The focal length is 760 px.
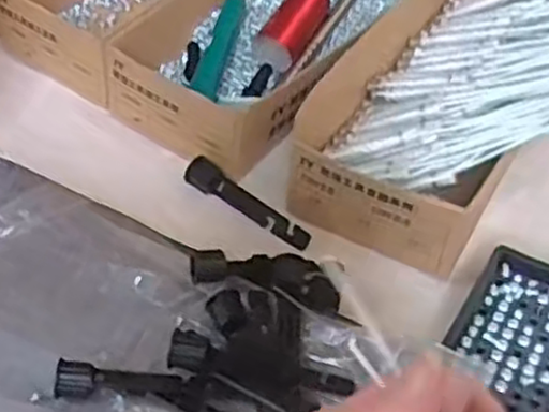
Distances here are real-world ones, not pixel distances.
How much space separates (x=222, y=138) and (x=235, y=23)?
11.6cm

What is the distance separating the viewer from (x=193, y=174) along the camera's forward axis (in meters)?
0.449

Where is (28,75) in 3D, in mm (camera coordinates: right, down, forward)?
(-170, -90, 523)

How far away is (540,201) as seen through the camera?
0.475 metres

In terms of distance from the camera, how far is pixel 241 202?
0.447 meters

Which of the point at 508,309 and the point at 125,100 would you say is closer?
the point at 508,309

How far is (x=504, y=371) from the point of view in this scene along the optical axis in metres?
0.366

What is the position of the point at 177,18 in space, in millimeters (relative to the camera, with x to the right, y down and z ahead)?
(-66, -127, 516)

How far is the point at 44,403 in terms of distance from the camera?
1.142ft

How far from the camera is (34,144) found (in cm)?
46.7

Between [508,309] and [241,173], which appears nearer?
[508,309]

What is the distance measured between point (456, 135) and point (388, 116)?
0.050 metres

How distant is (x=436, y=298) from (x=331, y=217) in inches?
2.84

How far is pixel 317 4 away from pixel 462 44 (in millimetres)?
104

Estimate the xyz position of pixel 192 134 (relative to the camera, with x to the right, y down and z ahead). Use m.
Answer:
(-0.049, -0.042, 0.453)

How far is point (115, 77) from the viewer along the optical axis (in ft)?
1.530

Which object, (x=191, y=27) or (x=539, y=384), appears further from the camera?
(x=191, y=27)

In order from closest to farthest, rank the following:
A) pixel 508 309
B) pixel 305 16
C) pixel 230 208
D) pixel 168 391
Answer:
pixel 168 391, pixel 508 309, pixel 230 208, pixel 305 16

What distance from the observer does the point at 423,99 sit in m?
0.471

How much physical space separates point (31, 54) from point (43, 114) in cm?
4.9

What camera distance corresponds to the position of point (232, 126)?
0.436 m

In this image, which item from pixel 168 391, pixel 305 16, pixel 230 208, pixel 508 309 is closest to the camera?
pixel 168 391

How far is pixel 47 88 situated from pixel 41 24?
4.5 cm
